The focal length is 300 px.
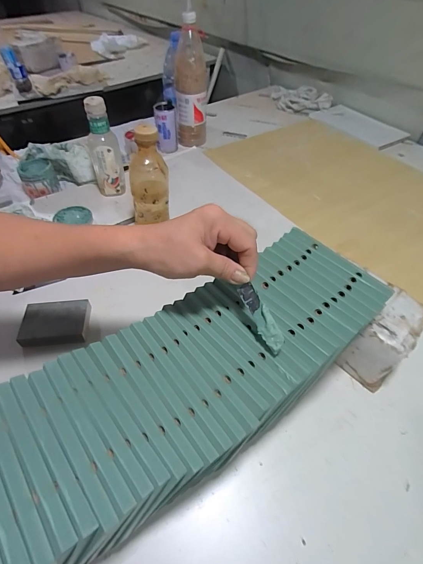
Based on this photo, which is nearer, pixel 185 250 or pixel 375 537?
pixel 185 250

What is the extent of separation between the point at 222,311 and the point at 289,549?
26.2 centimetres

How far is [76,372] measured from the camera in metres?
0.274

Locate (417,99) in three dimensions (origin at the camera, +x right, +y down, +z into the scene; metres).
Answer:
(0.594, -0.533, 0.919)

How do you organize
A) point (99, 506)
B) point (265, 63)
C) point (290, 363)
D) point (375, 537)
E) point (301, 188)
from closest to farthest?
point (99, 506), point (290, 363), point (375, 537), point (301, 188), point (265, 63)

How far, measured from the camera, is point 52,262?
0.268 meters

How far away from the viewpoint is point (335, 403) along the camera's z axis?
0.420m

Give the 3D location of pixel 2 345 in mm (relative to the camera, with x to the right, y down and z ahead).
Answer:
(-344, 103, 459)

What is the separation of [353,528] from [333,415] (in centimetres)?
11.9

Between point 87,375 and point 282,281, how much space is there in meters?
0.238

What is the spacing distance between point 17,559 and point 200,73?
97.9cm

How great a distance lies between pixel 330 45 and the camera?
1433 millimetres

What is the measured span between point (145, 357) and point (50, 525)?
14.1 centimetres

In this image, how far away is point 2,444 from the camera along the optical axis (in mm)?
236

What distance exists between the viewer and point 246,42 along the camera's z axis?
1.476 metres

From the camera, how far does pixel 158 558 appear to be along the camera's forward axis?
0.306m

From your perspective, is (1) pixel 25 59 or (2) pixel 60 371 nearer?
(2) pixel 60 371

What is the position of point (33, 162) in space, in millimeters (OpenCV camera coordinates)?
(-455, -303, 725)

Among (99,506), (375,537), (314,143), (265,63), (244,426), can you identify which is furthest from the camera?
(265,63)

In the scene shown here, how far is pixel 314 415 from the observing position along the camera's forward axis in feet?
1.339

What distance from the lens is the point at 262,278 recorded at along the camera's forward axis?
14.08 inches

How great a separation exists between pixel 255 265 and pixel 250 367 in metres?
0.099

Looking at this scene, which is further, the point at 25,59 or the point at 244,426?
the point at 25,59
